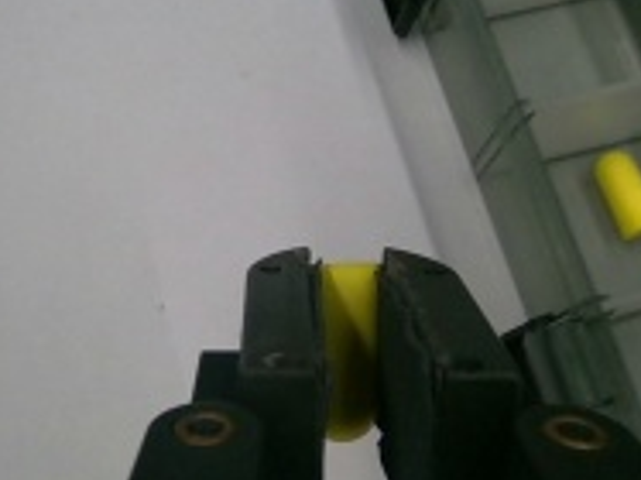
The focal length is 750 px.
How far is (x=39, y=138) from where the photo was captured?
0.208m

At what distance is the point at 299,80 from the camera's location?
8.73 inches

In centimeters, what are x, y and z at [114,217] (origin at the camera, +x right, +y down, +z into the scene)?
(-5.7, -0.6, 20.4)

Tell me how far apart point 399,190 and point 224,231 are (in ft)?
0.167

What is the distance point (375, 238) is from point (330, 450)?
5.9 cm

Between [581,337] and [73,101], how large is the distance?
15.0 cm

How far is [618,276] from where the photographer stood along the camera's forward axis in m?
0.211

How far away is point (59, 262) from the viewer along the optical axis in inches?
7.82

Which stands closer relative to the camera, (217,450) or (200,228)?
(217,450)

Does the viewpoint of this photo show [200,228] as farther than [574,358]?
Yes

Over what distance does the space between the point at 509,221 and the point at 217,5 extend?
108 millimetres

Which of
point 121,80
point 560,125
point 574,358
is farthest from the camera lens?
point 121,80

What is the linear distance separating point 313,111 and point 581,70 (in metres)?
0.082

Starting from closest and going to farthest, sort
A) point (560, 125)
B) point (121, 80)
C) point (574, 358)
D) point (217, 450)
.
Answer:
point (217, 450) → point (574, 358) → point (560, 125) → point (121, 80)

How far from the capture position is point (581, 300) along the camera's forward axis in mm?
170

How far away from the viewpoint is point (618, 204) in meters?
0.207

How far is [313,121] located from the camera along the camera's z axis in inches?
8.59

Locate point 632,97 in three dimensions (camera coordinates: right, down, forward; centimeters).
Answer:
(7.6, -3.5, 18.9)

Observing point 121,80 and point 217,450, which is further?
point 121,80

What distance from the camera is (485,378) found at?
0.212 feet

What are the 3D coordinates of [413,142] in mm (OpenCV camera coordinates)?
(26, -28, 219)

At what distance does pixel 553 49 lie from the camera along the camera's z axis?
0.231 meters
